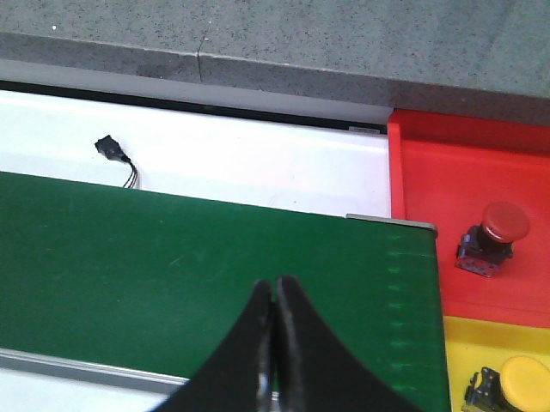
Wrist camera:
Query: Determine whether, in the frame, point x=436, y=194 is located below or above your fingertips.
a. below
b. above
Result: b.
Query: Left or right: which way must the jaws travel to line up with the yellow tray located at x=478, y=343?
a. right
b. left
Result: a.
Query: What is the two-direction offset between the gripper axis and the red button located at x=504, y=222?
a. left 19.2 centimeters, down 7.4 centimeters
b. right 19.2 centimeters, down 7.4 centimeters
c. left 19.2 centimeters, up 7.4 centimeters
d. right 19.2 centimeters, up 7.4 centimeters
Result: b.
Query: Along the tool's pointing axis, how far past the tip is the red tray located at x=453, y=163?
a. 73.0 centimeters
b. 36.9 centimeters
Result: b.
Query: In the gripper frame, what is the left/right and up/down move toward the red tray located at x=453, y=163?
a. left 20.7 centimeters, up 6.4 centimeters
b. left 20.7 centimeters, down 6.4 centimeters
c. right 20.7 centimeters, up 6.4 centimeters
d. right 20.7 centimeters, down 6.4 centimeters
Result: d.
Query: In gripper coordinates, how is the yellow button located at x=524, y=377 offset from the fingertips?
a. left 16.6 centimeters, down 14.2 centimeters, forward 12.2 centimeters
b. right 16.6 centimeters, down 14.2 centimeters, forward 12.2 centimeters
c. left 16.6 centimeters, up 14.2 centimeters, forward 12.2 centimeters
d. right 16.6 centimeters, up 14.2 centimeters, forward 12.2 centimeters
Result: b.
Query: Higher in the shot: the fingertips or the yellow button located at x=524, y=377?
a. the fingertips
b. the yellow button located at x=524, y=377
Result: a.
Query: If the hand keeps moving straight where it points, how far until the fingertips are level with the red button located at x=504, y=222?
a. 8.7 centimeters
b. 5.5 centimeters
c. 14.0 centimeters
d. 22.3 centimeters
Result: d.
